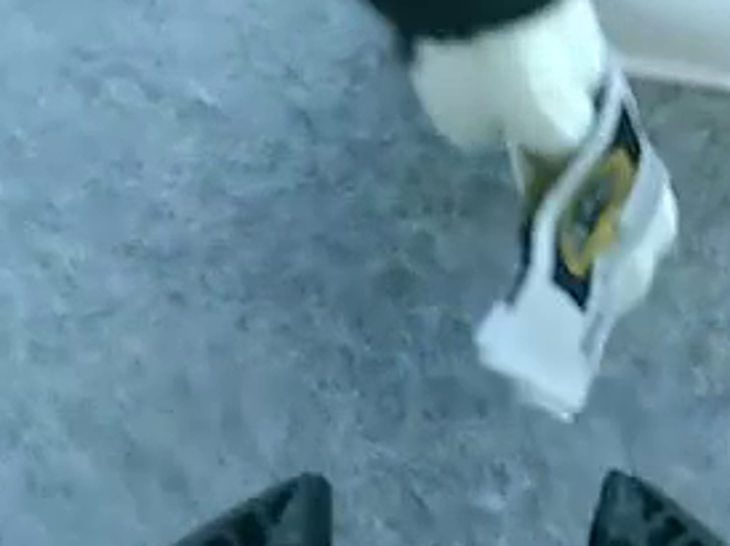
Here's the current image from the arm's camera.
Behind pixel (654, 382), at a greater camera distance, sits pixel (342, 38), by 5cm.
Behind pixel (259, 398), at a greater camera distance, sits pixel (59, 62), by 5cm.
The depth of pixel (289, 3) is 27cm.
